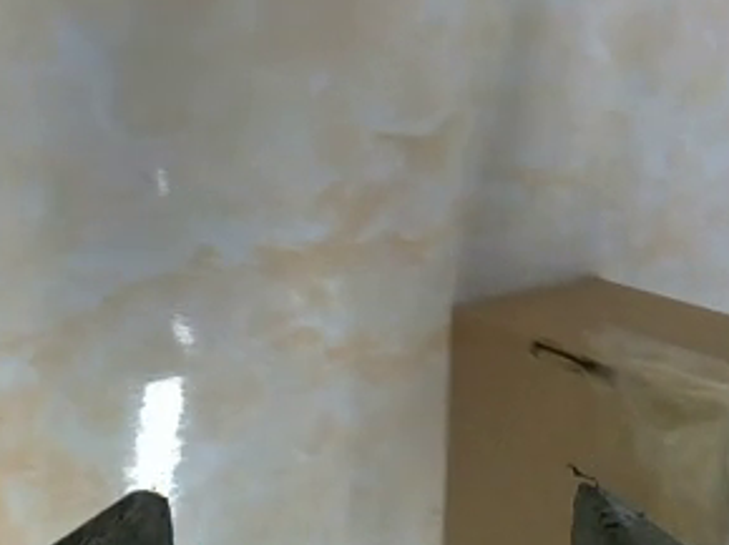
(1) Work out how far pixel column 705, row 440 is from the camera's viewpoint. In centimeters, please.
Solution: About 21.1 centimeters.
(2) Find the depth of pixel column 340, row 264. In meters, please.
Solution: 0.264 meters or so.
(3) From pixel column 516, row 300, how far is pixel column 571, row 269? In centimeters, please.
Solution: Somewhere around 2.8 centimeters.
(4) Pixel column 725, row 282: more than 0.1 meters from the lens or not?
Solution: Yes
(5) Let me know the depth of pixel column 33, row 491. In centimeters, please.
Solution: Roughly 22.9 centimeters.
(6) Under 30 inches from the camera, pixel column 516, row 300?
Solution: Yes
